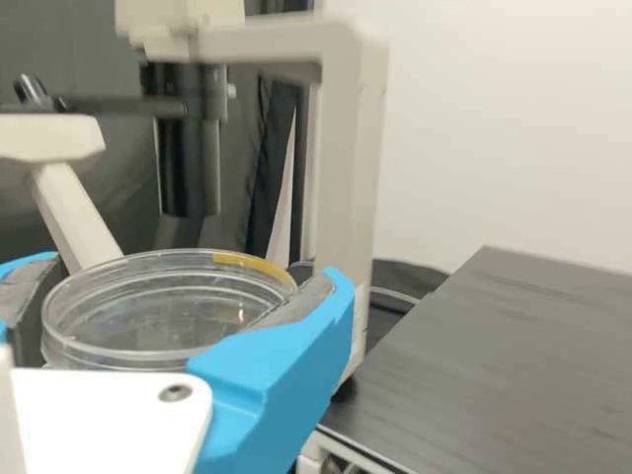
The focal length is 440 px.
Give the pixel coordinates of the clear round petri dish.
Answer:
(163,311)

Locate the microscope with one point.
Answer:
(341,168)

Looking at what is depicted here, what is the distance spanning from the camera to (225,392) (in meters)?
0.070
